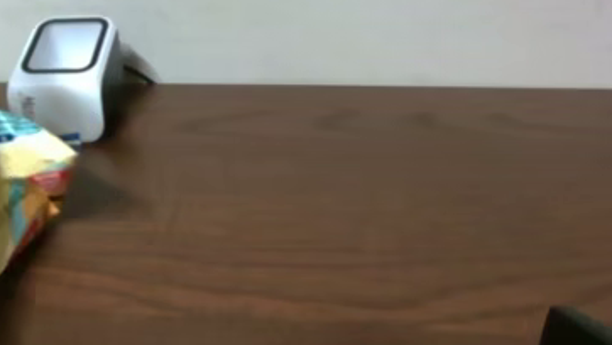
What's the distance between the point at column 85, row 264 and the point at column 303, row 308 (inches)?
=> 5.8 in
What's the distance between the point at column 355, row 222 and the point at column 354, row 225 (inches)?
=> 0.2 in
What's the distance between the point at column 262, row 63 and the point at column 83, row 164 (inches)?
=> 9.1 in
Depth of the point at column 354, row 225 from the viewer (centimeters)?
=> 39.6 cm
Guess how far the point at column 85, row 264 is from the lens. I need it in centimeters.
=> 35.3 cm
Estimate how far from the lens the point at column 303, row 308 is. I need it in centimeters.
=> 32.7 cm
